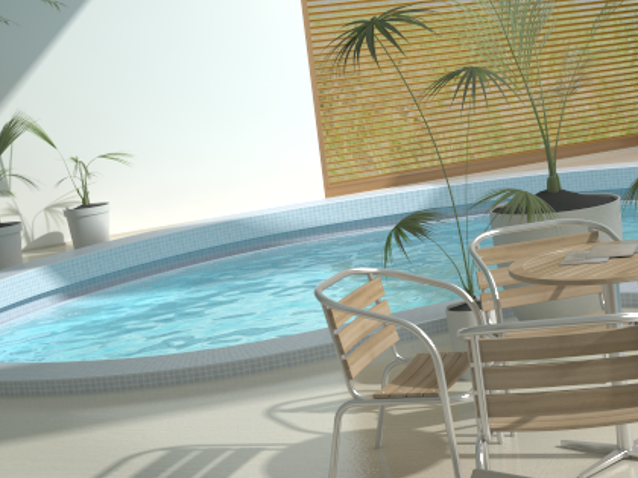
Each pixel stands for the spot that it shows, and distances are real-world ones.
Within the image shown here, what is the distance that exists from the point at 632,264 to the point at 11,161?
8.78m

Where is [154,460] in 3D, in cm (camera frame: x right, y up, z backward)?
(-66, -89, -547)

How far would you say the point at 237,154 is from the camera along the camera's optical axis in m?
13.1

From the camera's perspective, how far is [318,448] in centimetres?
533

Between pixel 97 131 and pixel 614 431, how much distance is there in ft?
27.5

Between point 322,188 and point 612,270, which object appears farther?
point 322,188

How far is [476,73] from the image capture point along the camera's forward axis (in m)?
5.68

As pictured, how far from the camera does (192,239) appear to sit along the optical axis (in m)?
12.0

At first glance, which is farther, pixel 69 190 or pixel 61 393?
pixel 69 190

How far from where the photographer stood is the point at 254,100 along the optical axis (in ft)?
43.1

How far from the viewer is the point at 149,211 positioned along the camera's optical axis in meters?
12.9

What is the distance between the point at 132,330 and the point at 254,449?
13.9 feet

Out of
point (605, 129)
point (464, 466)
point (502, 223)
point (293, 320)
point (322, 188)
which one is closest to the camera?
point (464, 466)

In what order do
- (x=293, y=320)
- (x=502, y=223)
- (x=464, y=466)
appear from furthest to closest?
(x=293, y=320) → (x=502, y=223) → (x=464, y=466)

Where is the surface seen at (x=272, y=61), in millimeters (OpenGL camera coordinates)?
(-445, 1729, -13160)

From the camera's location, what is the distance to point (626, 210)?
12168 mm

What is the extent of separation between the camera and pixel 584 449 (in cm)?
488

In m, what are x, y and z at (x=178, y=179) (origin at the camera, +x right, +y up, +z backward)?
(-1.33, 0.56, -12.93)

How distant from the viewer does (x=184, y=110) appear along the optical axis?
12.9 metres

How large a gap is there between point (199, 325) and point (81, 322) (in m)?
1.14

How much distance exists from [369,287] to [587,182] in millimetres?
8152

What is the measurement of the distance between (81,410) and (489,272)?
89.2 inches

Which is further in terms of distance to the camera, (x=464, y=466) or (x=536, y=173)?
(x=536, y=173)
